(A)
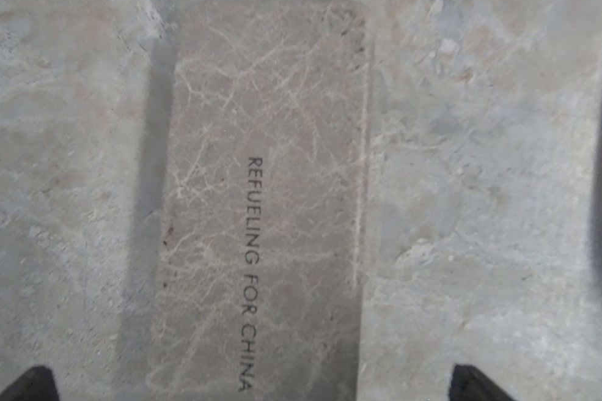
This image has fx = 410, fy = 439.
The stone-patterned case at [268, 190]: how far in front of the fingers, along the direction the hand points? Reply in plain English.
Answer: 48 mm forward.
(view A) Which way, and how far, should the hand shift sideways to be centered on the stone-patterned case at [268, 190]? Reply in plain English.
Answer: 4 mm right, more or less.
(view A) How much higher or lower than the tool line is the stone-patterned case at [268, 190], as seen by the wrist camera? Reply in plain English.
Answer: A correction of 19 mm up.
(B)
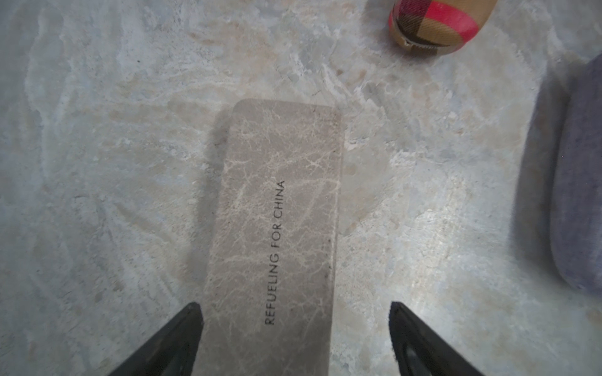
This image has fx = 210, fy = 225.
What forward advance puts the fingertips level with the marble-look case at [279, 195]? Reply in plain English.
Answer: The marble-look case at [279, 195] is 40 mm ahead.
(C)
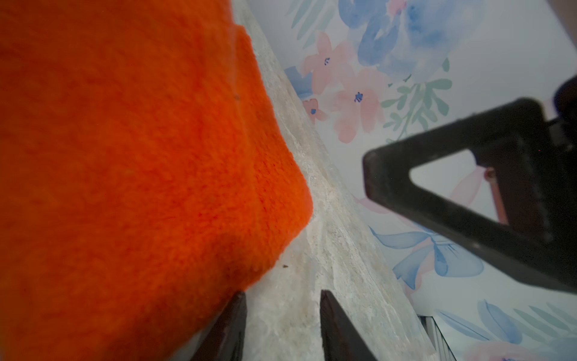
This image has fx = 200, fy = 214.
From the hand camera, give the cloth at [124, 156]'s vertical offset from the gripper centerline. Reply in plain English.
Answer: Moving 66 mm up aligns it.
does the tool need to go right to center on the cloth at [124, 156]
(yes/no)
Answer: no
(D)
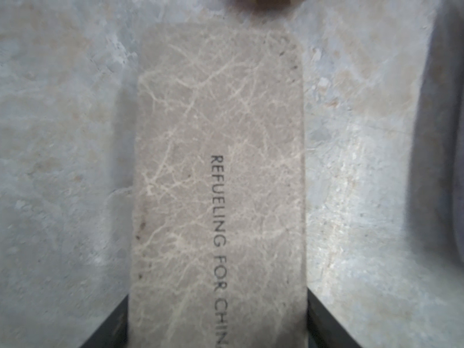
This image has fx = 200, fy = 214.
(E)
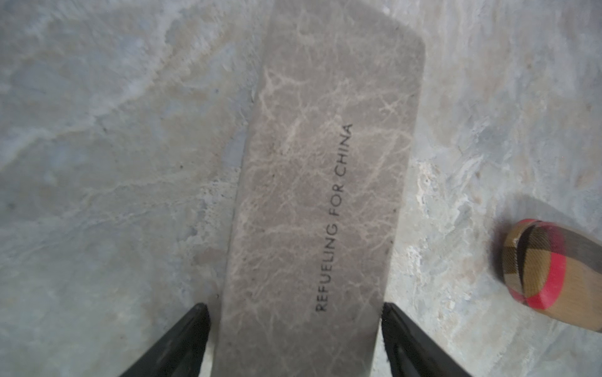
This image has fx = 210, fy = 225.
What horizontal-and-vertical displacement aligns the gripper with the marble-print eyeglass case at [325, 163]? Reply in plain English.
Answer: Move 11 mm right and 61 mm up.
